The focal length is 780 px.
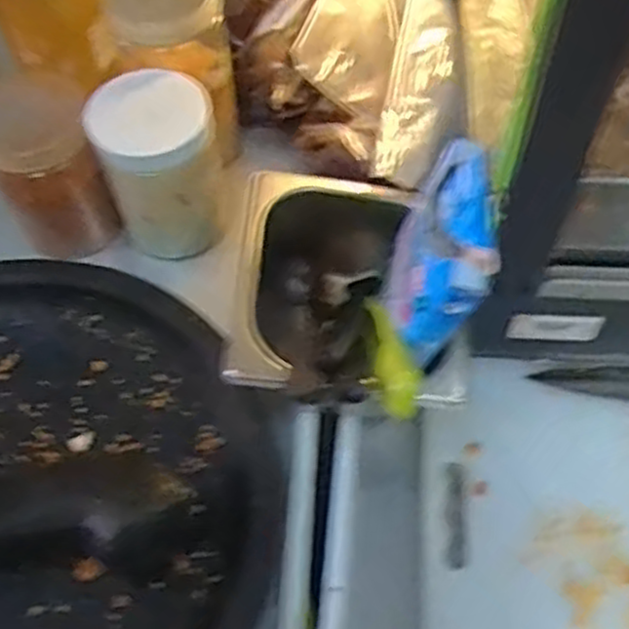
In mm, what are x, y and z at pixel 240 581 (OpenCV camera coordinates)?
(-45, 163, 482)

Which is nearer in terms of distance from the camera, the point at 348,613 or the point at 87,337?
the point at 348,613

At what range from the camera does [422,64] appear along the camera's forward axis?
25.13 inches

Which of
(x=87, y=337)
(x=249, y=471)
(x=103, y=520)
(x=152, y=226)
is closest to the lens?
(x=103, y=520)

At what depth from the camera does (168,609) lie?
48.4 cm

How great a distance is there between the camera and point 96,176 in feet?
2.074

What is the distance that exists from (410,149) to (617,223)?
165 millimetres

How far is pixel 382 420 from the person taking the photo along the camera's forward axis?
604mm

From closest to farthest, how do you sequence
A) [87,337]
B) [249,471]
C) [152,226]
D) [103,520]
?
[103,520] < [249,471] < [87,337] < [152,226]

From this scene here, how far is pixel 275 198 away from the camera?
577 mm

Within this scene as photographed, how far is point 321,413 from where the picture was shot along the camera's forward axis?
0.597m

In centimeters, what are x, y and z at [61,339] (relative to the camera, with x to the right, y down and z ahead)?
(-18.9, 1.9, 59.5)

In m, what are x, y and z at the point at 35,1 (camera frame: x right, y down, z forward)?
(-0.211, -0.238, 0.599)

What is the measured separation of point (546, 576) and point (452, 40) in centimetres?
43.0

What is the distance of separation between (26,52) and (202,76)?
0.137 metres

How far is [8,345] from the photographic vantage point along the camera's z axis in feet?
1.956

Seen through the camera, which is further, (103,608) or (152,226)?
(152,226)

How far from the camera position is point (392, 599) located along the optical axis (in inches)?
20.92

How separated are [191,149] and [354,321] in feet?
0.620

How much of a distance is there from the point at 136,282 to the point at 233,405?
0.142 meters

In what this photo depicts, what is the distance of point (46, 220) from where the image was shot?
0.655 metres

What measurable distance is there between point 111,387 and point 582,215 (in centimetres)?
36.2

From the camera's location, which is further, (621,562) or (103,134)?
(103,134)
